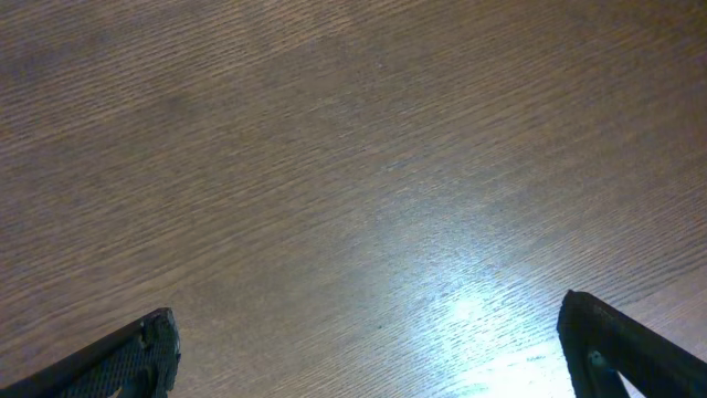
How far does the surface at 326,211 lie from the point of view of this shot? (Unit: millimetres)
approximately 226 mm
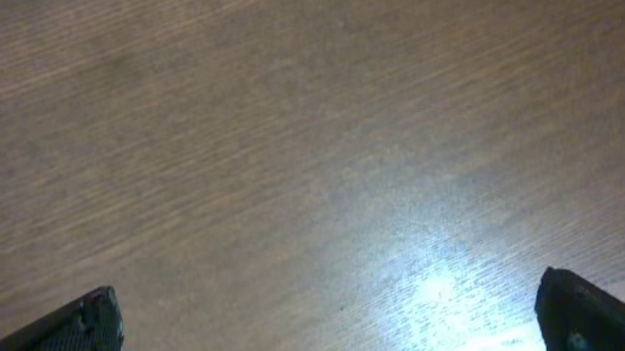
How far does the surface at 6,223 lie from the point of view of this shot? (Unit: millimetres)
approximately 198 mm
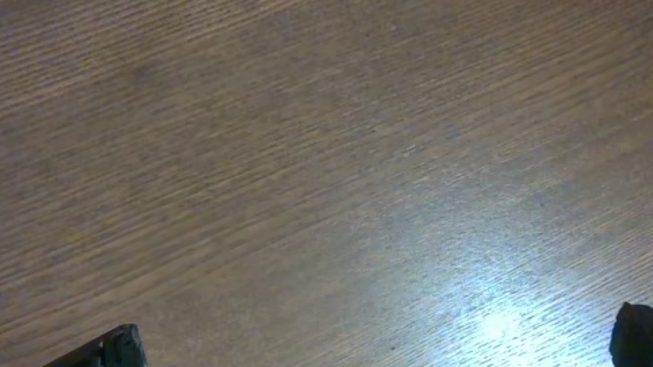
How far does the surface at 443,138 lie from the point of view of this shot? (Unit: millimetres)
approximately 232 mm
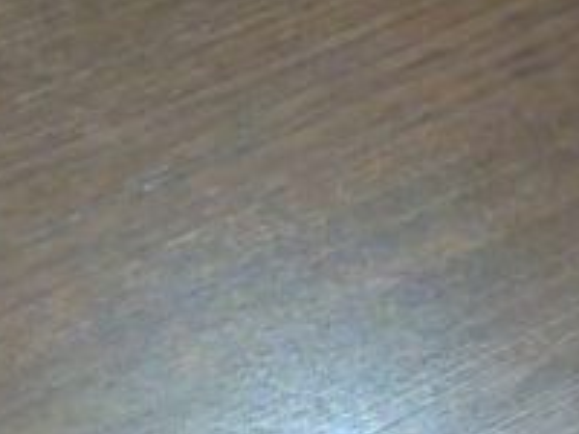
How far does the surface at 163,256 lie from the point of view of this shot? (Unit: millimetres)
approximately 234 mm
